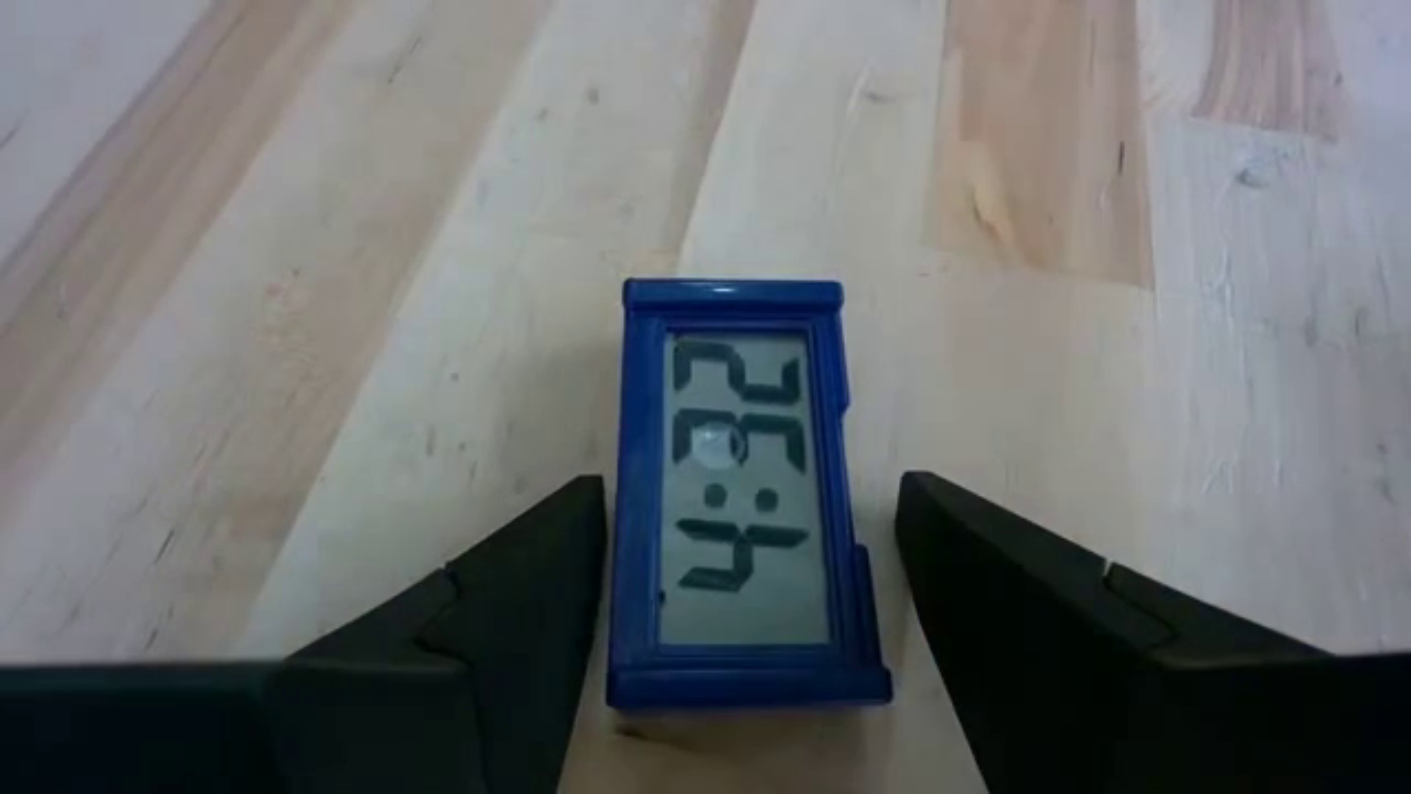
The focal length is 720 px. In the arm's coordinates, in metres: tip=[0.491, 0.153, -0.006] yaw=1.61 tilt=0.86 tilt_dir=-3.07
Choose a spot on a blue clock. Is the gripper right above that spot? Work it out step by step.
Blue clock: at (750, 499)
Spot straight below the gripper: (772, 518)
Offset right in the image: about -0.003 m
Offset up in the image: about -0.002 m
Image right, in the arm's axes = (cos(yaw), sin(yaw)) = (cos(1.61), sin(1.61)) = (-0.039, 0.999)
Image up, in the arm's axes = (-sin(yaw), cos(yaw)) = (-0.999, -0.039)
Move = offset right * image right + offset up * image up = -0.003 * (-0.039, 0.999) + (-0.002) * (-0.999, -0.039) = (0.002, -0.003) m
Target = tip + move = (0.491, 0.153) + (0.002, -0.003) = (0.493, 0.150) m
Length of the move = sqrt(0.002^2 + (-0.003)^2) = 0.004 m
Lined up (within 0.02 m)? 0.004 < 0.02, so yes
